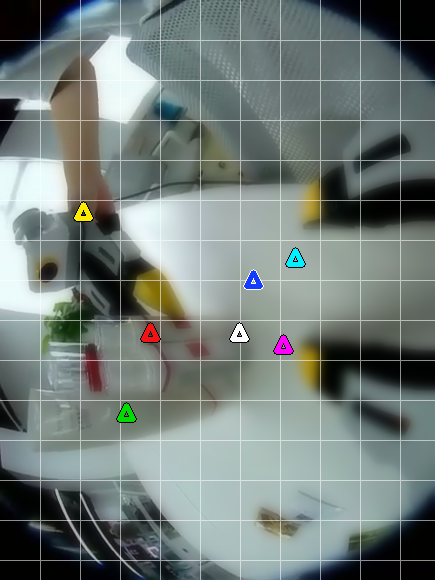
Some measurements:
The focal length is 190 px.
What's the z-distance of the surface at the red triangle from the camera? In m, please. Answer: 0.133 metres.
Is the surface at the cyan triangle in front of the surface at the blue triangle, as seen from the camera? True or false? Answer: true
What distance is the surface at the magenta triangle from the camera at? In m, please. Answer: Roughly 0.141 metres.
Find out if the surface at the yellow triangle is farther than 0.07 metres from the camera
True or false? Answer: true
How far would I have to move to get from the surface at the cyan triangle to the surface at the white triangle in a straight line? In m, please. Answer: Looks like 0.086 metres.
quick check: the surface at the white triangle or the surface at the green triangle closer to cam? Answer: the surface at the green triangle
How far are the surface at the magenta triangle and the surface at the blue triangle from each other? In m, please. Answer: I get 0.064 metres.
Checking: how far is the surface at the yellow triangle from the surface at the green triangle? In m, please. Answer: Roughly 0.195 metres.
